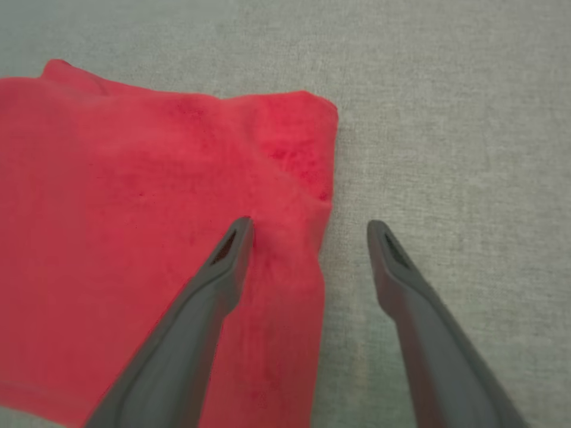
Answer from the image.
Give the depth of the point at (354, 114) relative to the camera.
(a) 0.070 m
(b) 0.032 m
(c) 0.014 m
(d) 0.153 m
d
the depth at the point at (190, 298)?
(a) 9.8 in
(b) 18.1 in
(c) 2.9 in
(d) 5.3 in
c
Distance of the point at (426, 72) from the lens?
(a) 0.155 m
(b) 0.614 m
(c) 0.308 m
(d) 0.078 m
a
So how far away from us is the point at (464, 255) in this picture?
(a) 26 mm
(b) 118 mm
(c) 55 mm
b
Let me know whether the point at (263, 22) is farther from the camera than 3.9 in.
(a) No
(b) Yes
b
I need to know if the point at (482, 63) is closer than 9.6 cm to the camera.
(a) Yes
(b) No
b
